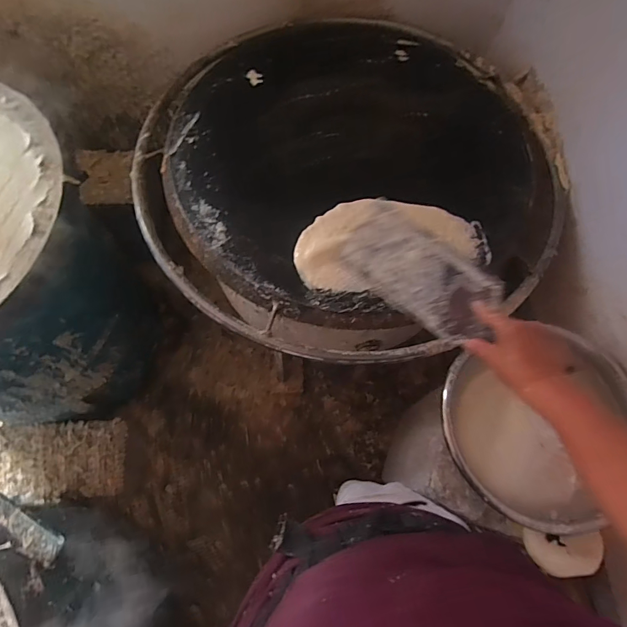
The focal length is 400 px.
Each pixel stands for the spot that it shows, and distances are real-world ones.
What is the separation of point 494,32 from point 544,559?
1.094 meters

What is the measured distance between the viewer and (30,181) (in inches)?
27.10

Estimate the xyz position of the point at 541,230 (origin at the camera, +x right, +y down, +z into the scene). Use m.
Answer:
(0.400, -0.145, 0.708)

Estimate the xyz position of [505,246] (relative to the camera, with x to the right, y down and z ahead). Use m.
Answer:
(0.317, -0.111, 0.666)

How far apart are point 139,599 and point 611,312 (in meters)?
1.043

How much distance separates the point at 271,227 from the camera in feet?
2.092

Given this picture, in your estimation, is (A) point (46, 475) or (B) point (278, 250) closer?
(B) point (278, 250)

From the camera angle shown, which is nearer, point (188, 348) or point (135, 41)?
point (135, 41)

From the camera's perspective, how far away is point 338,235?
607 millimetres

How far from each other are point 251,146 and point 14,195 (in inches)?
15.91

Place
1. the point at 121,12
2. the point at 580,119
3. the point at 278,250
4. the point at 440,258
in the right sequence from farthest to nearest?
the point at 121,12 > the point at 580,119 > the point at 278,250 > the point at 440,258

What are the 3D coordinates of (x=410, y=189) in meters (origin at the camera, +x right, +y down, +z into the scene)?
(0.167, -0.214, 0.699)

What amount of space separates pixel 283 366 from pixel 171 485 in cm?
48.4

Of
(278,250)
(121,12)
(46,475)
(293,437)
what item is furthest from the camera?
(293,437)

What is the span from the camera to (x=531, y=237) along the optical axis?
0.686 metres

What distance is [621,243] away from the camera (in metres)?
0.624

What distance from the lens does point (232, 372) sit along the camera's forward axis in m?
1.347

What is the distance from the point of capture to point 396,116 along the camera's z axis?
0.742 meters

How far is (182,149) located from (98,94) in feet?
1.861

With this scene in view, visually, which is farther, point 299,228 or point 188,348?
point 188,348

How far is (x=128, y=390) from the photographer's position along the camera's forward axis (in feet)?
3.857

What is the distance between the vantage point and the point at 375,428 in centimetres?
129.7

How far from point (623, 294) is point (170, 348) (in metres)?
1.203
